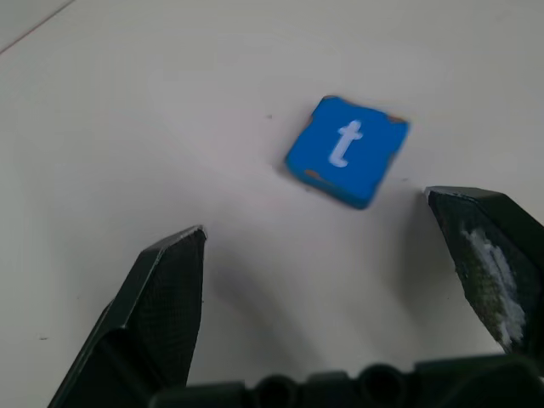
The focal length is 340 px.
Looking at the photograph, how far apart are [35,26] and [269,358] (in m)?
0.219

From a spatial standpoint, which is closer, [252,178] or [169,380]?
[169,380]

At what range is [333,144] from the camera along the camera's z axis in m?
0.105

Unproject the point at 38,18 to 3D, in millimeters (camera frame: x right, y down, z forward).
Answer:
(-132, -107, 191)

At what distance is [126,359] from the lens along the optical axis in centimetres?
6.2

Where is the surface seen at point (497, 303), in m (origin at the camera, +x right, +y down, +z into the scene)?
(0.048, 0.021, 0.069)

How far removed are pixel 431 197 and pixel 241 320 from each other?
0.066 metres

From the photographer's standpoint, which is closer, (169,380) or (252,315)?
(169,380)

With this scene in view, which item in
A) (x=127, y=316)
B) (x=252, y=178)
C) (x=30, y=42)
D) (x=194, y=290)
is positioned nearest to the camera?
(x=127, y=316)

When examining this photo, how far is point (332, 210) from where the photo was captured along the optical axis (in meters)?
0.108

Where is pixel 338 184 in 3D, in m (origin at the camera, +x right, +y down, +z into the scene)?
(0.021, -0.006, 0.101)

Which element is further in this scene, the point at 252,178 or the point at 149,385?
the point at 252,178

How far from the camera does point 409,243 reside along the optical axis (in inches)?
3.93

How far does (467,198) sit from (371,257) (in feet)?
0.108

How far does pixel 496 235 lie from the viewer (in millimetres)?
67

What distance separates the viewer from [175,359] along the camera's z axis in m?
0.073

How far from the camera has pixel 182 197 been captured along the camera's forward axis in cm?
12.0

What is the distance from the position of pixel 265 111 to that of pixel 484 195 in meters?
0.077

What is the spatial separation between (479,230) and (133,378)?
7.7 centimetres

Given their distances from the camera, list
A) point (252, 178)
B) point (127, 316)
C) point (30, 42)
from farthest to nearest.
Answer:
point (30, 42) → point (252, 178) → point (127, 316)

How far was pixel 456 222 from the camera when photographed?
0.083 metres

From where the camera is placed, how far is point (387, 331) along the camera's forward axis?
9.3 cm
